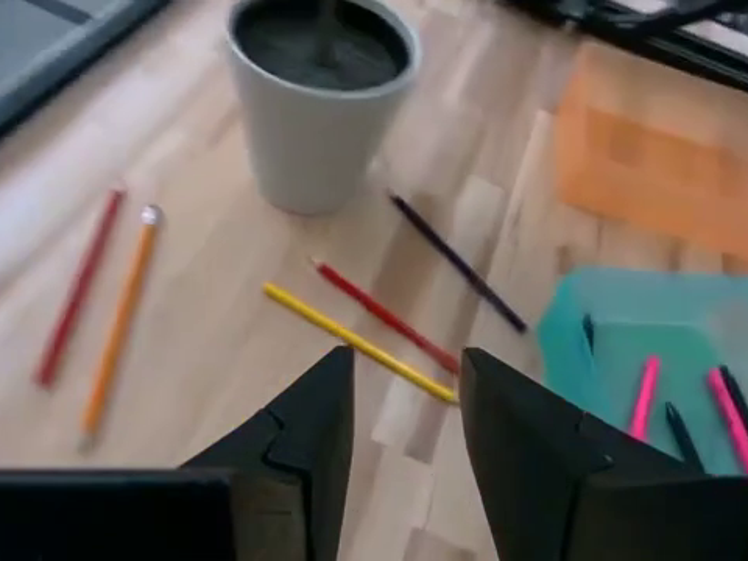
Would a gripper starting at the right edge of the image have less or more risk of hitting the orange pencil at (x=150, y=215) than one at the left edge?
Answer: Less
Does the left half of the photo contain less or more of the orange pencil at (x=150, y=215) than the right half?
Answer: More
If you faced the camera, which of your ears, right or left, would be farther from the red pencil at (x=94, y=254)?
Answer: Left
